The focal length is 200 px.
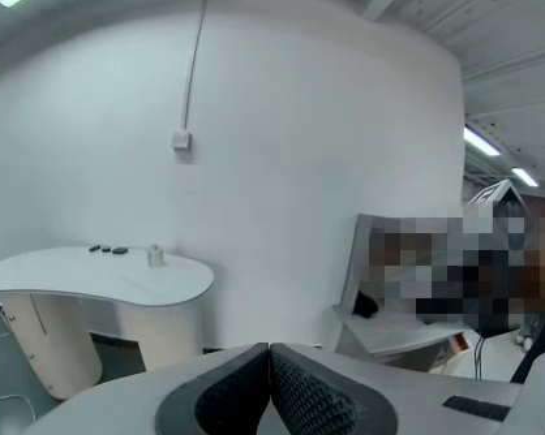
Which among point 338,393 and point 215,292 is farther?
point 215,292

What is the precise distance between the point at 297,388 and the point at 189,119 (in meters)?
1.153

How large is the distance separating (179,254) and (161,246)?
114mm

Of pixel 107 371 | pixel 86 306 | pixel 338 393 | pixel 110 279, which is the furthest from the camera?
pixel 86 306

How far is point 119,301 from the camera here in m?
0.477

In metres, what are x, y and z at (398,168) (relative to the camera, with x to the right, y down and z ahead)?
(0.796, -0.329, 1.151)

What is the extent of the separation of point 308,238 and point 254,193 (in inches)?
15.55

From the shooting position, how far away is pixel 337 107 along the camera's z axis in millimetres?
1052

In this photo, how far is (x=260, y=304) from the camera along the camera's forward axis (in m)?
1.114

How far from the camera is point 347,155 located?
3.584ft

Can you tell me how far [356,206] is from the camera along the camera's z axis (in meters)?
1.135

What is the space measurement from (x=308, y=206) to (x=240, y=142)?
49.6 cm

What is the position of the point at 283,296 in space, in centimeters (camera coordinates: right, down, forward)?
(7.1, 47.9, 113.1)

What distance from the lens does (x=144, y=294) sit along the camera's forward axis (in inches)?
20.89

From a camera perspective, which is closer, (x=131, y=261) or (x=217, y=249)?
(x=131, y=261)

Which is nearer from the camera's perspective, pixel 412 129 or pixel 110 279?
pixel 110 279

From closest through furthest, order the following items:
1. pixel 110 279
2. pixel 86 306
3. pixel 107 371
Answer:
pixel 110 279 < pixel 107 371 < pixel 86 306

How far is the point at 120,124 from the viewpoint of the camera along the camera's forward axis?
2.930 ft

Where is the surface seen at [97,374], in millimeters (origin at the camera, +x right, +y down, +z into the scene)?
(-1038, 887, 676)

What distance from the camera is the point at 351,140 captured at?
1.085 metres

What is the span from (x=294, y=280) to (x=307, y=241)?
0.250m

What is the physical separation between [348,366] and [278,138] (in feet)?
3.529

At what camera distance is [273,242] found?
1.085 metres
